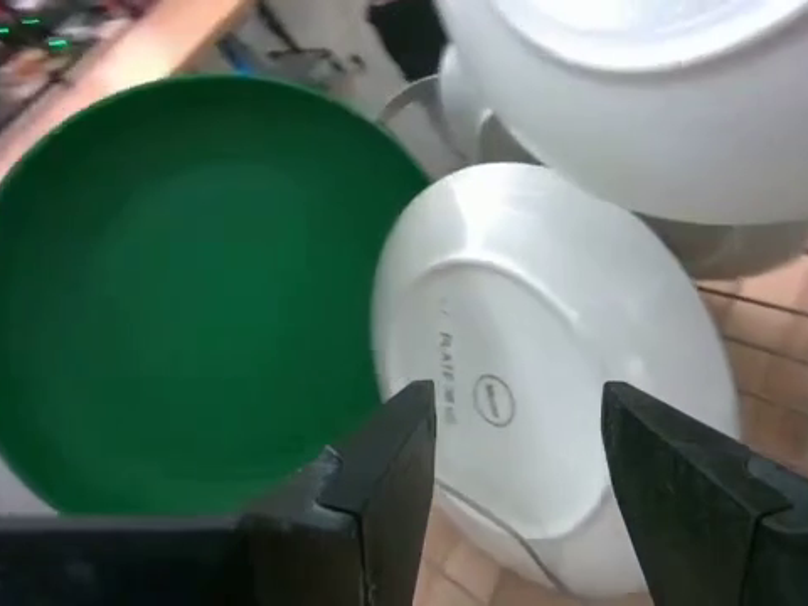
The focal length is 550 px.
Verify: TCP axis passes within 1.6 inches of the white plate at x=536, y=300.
yes
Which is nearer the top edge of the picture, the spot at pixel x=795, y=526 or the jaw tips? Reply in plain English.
The jaw tips are closer to the top edge than the spot at pixel x=795, y=526.
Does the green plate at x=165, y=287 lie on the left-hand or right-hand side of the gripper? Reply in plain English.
Left, no doubt.
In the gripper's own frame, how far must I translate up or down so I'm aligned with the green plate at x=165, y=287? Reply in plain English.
It's 1.2 inches down.
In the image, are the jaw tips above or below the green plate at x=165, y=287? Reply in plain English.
In the image, the jaw tips are below the green plate at x=165, y=287.
